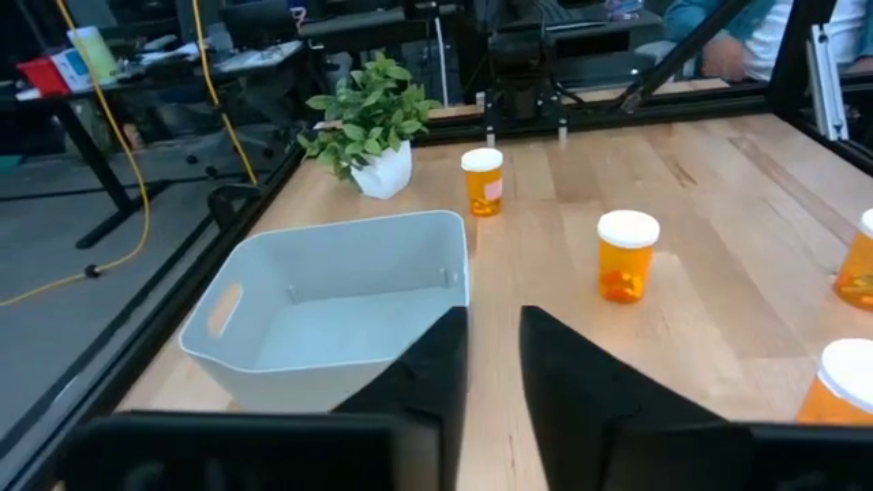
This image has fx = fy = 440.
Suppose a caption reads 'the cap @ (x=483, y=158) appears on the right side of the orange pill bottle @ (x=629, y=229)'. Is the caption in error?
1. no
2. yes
2
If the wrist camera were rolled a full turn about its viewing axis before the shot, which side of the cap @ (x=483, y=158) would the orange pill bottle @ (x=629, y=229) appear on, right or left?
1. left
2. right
2
